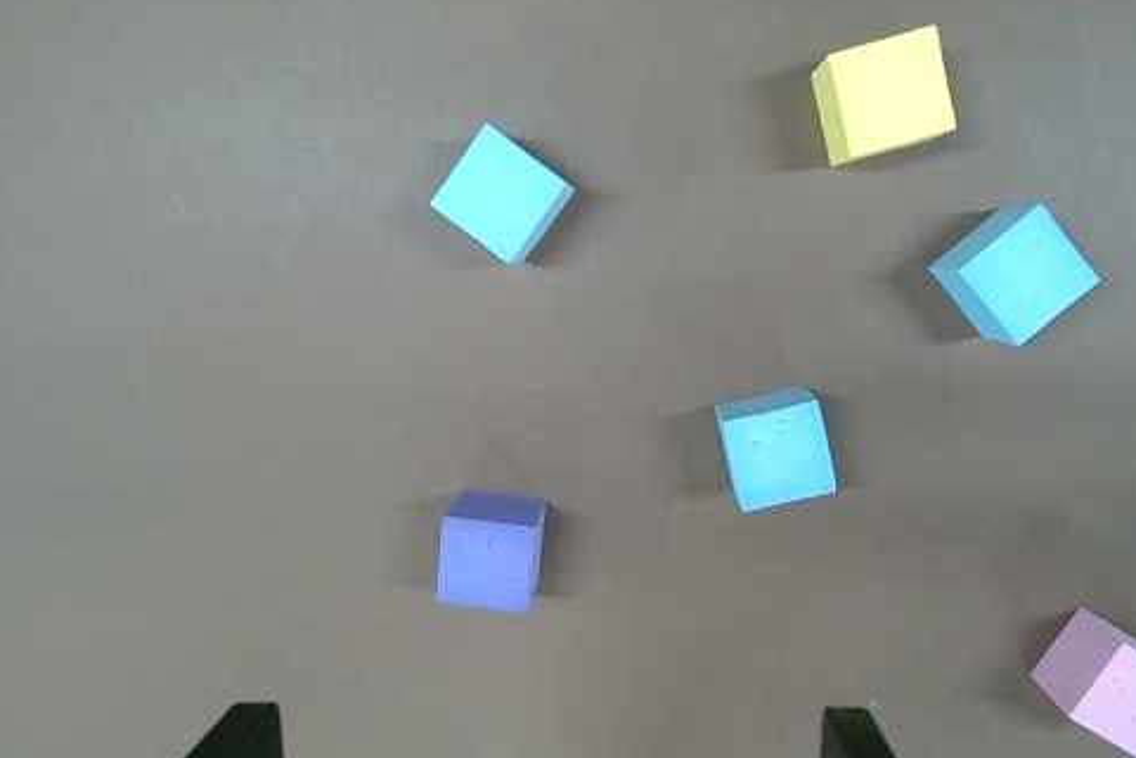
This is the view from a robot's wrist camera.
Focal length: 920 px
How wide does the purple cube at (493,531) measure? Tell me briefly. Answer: 6.4 centimeters wide.
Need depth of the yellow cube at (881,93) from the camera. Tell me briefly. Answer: Close to 52.5 centimeters.
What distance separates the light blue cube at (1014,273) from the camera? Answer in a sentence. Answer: I'd estimate 54.0 centimeters.
